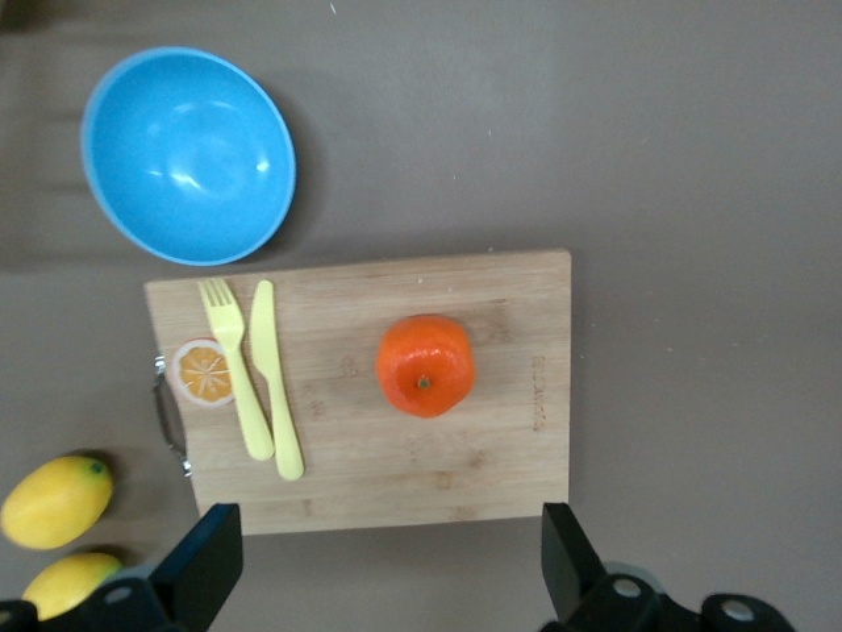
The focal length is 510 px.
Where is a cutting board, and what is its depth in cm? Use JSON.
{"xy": [490, 460], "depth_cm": 44.0}
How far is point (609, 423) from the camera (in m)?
0.447
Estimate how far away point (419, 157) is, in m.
0.381
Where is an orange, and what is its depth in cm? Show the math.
Pixel: (425, 358)
Endpoints: (425, 315), (425, 416)
Apparent size = 416 - 315 = 101 px
Real size: about 7.4 cm
Distance = focal length * real size / apparent size = 510 * 7.4 / 101 = 37.4 cm
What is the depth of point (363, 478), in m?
0.444
